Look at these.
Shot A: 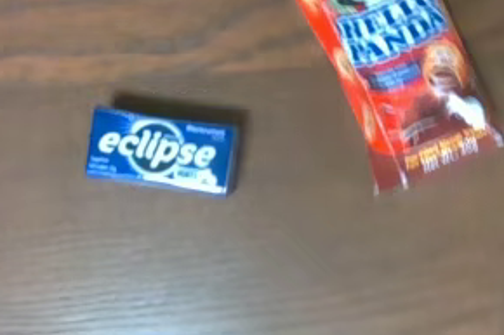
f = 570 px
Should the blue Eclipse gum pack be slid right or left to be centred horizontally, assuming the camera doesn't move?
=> Right
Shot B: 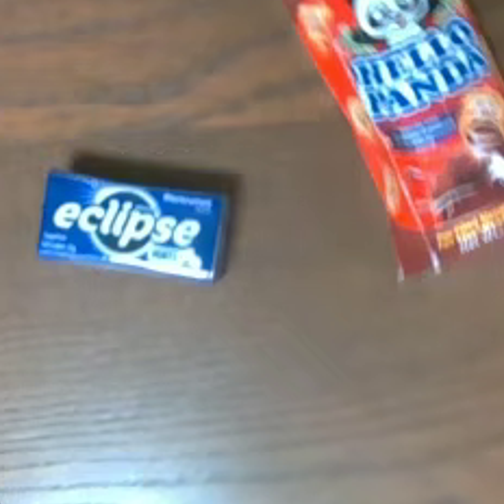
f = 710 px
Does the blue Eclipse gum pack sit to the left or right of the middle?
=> Left
